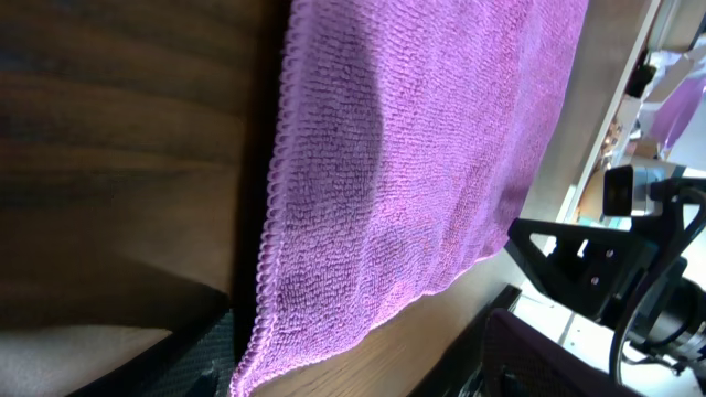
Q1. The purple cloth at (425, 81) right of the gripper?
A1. yes

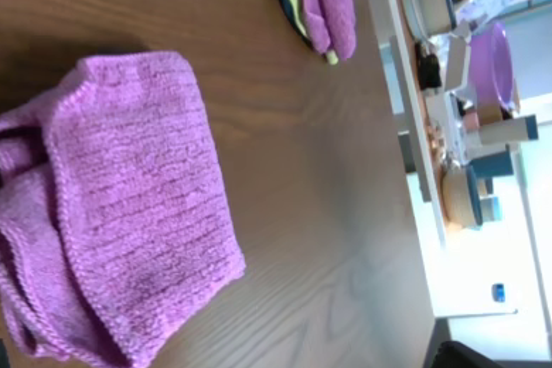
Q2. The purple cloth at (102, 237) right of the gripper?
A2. no

